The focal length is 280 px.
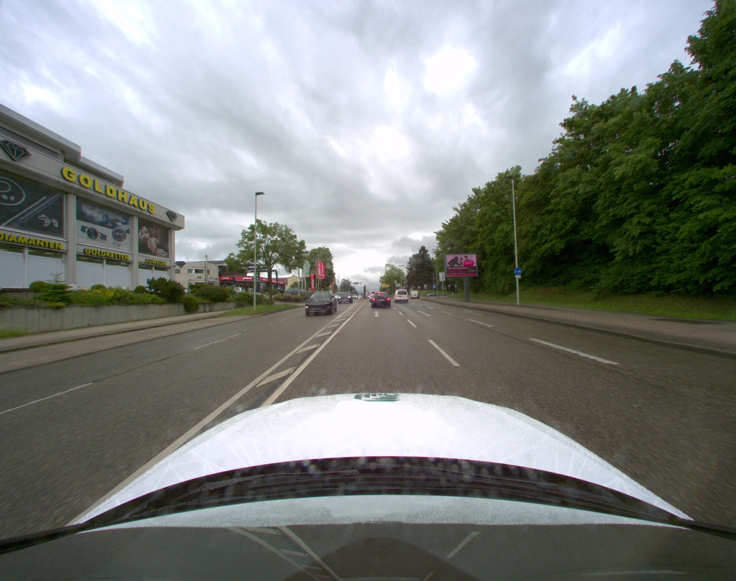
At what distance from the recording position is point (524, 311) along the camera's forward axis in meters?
16.8

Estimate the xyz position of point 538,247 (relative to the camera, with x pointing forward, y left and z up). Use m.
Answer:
(22.67, -13.58, 3.36)

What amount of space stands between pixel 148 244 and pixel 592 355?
34.8 metres

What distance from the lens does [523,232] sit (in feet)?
77.7

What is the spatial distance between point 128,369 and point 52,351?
5.42 metres

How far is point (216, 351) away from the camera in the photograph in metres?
7.59

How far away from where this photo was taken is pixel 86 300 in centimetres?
1635

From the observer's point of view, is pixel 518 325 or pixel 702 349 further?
pixel 518 325

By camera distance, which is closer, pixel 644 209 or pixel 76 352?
pixel 76 352

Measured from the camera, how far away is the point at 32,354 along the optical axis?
816 cm

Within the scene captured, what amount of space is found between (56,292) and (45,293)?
3.78ft

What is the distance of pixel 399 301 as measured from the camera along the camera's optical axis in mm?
37255

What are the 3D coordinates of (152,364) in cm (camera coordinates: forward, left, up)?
(637, 512, -172)

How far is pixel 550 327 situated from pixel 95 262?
35.2m

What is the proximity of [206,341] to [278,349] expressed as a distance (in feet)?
12.8

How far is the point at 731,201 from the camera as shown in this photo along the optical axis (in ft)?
36.6

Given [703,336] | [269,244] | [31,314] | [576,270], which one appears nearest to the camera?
[703,336]

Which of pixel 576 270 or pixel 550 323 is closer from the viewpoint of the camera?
pixel 550 323

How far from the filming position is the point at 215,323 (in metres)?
16.1

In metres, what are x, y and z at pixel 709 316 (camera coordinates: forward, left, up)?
(11.23, -13.72, -1.11)

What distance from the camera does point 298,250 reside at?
25.8 metres

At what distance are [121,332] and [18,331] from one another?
336 cm

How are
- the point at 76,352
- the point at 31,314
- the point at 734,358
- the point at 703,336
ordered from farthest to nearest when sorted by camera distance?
the point at 31,314 → the point at 76,352 → the point at 703,336 → the point at 734,358
